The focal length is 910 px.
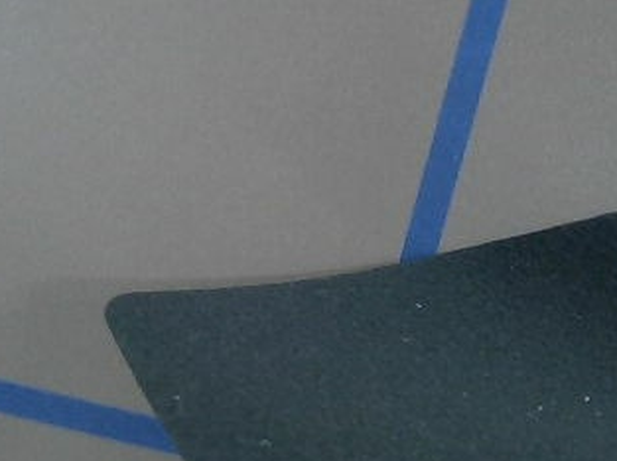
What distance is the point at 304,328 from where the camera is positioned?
0.26 meters

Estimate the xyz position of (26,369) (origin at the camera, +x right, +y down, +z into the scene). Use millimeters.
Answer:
(-85, 42, 267)

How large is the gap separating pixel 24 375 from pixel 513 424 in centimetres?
14.3

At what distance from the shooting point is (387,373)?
254 mm

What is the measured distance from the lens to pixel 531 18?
0.27 m

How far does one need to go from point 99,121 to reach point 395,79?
0.09 m

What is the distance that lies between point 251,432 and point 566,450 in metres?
0.09

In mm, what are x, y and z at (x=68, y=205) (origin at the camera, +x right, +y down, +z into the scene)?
(-71, -7, 266)

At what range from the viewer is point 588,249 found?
288 millimetres

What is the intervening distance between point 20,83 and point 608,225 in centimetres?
18.3

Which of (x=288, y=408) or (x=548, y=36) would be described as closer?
(x=288, y=408)

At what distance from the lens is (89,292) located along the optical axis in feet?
0.88

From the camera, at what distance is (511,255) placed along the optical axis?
284mm

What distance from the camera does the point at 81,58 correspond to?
0.27m

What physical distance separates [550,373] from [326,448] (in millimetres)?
72

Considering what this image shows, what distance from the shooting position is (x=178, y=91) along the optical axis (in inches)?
10.47

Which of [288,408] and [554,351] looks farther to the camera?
[554,351]

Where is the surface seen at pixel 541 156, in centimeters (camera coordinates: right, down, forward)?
(6.8, -2.1, 27.3)

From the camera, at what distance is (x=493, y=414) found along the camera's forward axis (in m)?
0.25

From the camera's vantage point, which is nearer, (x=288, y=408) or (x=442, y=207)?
(x=288, y=408)

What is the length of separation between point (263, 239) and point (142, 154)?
4.3 centimetres
